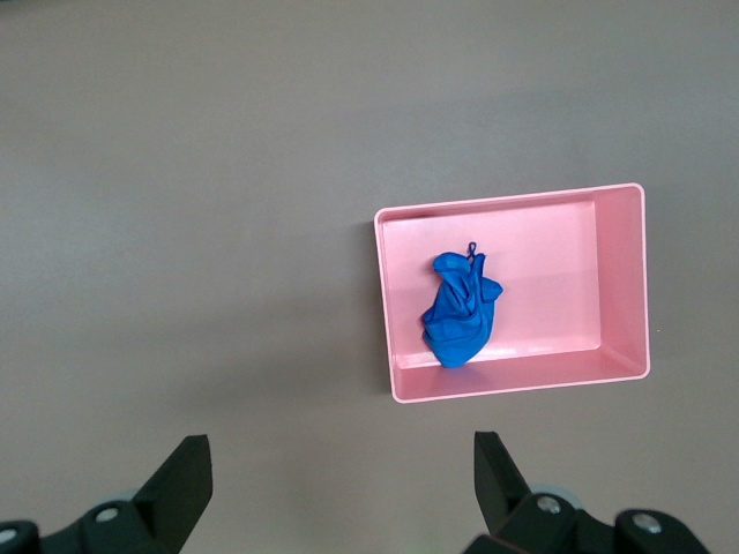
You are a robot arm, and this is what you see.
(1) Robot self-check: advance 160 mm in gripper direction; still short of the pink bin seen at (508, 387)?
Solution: Yes.
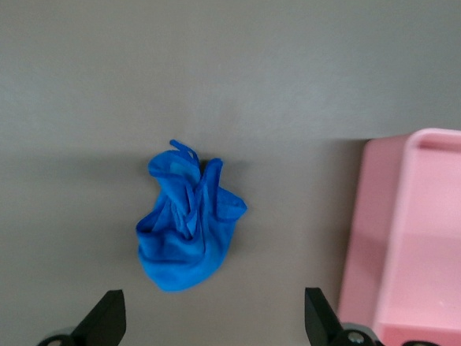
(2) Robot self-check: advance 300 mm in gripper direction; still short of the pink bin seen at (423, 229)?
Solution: No.
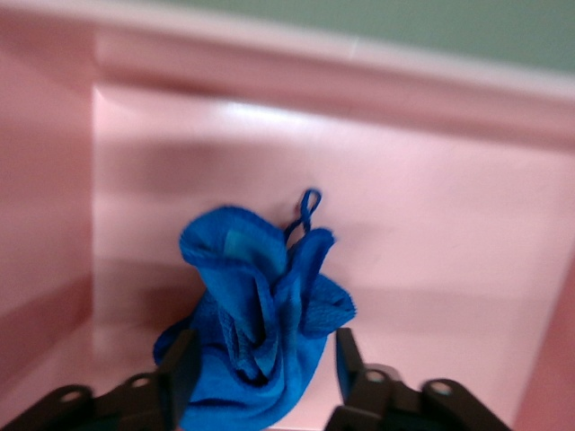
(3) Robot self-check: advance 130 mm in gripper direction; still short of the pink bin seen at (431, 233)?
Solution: No.
